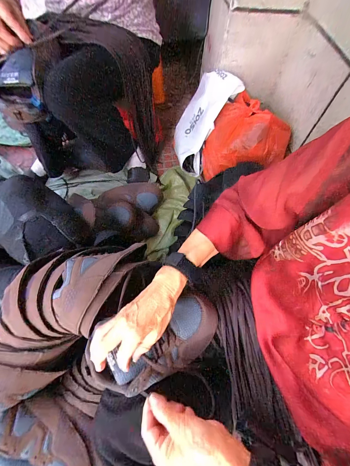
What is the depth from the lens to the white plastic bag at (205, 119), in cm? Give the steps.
Edges: (230, 72), (180, 167)
Physical size across the view ≈ 40.9 cm
Apparent size = sqrt((230 - 180)^2 + (167 - 72)^2) = 107 px
Focal length ≈ 220 px
Depth = focal length * physical size / apparent size = 220 * 40.9 / 107 = 84.1 cm
